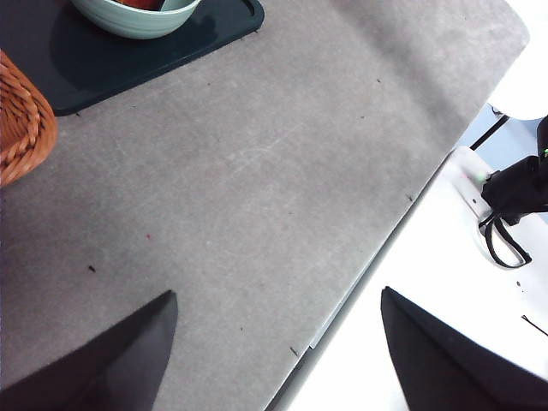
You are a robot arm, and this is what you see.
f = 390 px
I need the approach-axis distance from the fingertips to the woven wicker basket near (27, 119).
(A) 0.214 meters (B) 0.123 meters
(B) 0.123 meters
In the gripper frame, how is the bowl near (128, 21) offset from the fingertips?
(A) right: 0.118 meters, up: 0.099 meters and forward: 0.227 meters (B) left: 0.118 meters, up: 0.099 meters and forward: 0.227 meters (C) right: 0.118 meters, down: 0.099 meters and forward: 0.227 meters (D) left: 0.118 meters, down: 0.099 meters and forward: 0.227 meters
(B) left: 0.118 meters, up: 0.099 meters and forward: 0.227 meters
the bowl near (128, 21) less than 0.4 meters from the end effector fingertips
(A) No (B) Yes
(B) Yes
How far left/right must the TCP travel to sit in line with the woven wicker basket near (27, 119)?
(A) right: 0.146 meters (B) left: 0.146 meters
(B) left: 0.146 meters
